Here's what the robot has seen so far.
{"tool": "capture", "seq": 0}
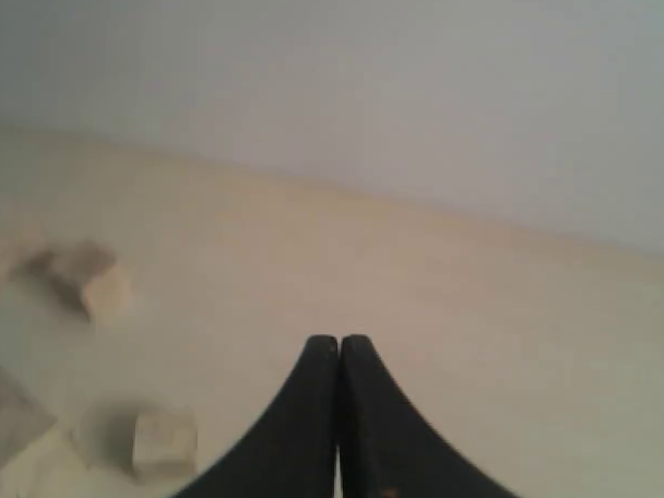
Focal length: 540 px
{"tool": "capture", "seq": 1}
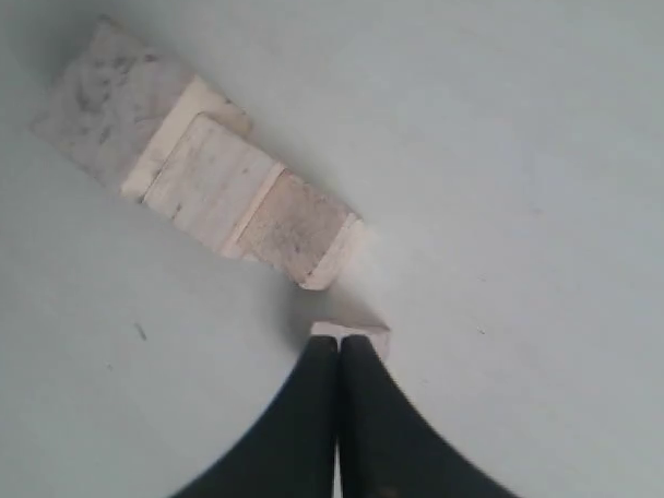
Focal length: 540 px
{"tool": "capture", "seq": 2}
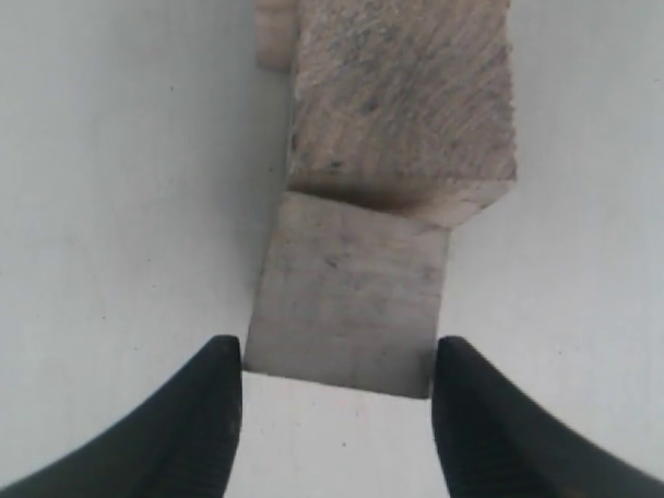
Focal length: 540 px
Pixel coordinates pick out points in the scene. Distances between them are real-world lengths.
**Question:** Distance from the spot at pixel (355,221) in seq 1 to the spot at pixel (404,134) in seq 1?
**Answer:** Around 3.0 inches.

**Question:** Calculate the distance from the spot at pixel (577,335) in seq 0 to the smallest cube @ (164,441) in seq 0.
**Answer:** That's roughly 15.0 inches.

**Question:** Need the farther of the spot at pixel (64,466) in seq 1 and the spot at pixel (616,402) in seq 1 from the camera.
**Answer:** The farther one is the spot at pixel (64,466) in seq 1.

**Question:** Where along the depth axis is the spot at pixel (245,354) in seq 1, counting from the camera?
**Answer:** Maybe 13.9 inches.

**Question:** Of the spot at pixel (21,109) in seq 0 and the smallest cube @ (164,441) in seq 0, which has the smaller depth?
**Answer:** The smallest cube @ (164,441) in seq 0 is the nearer one.

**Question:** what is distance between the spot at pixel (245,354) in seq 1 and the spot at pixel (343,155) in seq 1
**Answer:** Roughly 5.7 inches in a straight line.

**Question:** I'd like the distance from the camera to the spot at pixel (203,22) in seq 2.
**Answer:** The spot at pixel (203,22) in seq 2 sits about 6.6 inches away.

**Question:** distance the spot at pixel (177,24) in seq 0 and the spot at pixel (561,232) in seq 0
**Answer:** About 18.9 inches.

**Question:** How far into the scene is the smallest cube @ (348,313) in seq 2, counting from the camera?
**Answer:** Its depth is about 4.4 inches.

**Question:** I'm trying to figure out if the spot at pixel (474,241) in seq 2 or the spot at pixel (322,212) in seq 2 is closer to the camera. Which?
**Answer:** It's the spot at pixel (322,212) in seq 2.

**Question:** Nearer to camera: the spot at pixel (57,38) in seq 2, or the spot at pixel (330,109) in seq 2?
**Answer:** The spot at pixel (330,109) in seq 2 is nearer.

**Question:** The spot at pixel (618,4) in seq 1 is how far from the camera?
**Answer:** Its depth is about 12.2 inches.

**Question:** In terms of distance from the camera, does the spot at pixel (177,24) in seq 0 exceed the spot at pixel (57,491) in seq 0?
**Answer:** yep

